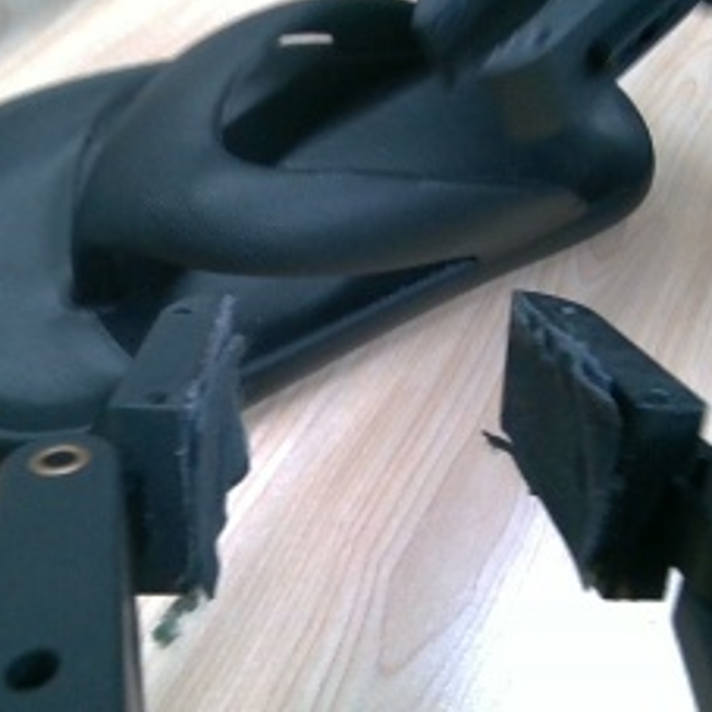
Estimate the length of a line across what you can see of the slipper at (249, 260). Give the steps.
Physical span ≈ 8.7 cm
Edges: (178, 59), (290, 375)
Apparent span = √((290 - 178)² + (375 - 59)²) = 335 px
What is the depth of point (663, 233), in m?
0.281
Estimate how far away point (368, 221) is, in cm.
16.1
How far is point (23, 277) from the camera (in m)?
0.168
